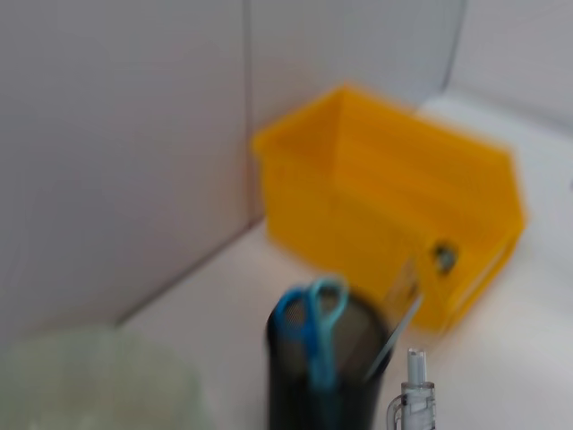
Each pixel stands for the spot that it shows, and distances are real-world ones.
The distance from the spot at <163, 201> to the spot at <462, 202> is 28.2 cm.
The spot at <524, 409> has a depth from the camera of 41.0 cm.
Looking through the camera, the spot at <467, 143> is about 49.1 cm away.
Of the spot at <280, 107> and the spot at <403, 381>, the more remote from the camera is the spot at <280, 107>.
The vector from the spot at <403, 381> to the spot at <524, 409> has a length of 8.9 cm.
